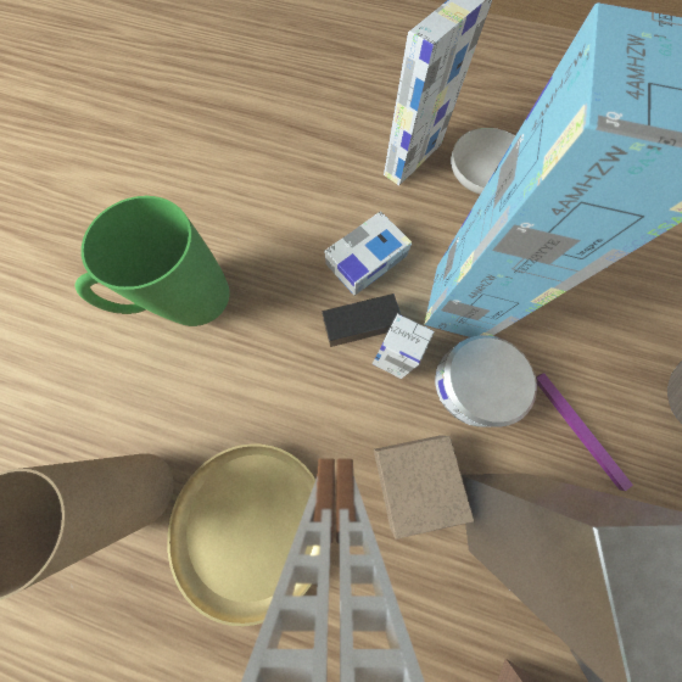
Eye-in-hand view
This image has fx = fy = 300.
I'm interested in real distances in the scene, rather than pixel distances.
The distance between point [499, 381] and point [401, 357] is 4.0 inches.
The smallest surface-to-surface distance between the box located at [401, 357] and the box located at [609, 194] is 1.3 inches.
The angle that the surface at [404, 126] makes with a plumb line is 0 degrees.
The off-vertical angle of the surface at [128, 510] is 1 degree.
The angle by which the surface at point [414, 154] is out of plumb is 0 degrees.
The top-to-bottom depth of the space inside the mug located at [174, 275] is 4.0 inches.
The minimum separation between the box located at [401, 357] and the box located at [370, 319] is 0.2 inches.
